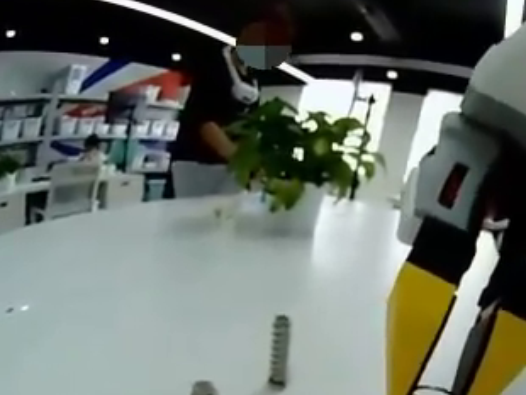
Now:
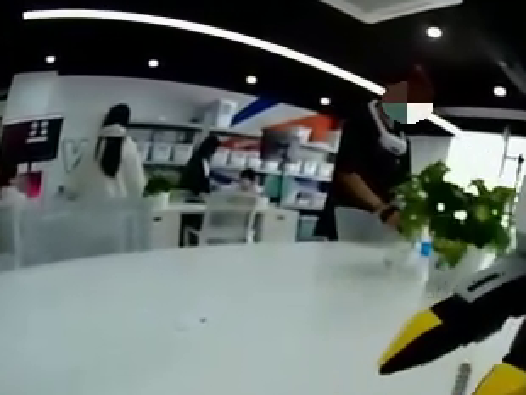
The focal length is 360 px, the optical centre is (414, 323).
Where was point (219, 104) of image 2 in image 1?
[70, 70]
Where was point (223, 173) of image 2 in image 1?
[69, 144]
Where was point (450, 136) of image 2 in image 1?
[302, 85]
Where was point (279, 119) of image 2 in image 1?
[128, 80]
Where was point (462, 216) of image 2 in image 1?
[299, 153]
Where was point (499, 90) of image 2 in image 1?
[357, 36]
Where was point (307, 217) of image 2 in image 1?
[155, 181]
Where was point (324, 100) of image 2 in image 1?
[176, 56]
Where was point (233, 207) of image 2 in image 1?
[77, 179]
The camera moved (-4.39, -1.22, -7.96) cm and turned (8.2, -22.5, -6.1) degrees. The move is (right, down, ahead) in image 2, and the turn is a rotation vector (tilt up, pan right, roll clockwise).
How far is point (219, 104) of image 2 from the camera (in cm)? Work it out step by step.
In image 1: (70, 70)
Lens distortion: too large to triangulate
Estimated depth ≈ 371.9 cm
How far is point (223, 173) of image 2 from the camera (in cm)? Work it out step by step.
In image 1: (69, 144)
Lens distortion: too large to triangulate
Estimated depth ≈ 402.7 cm
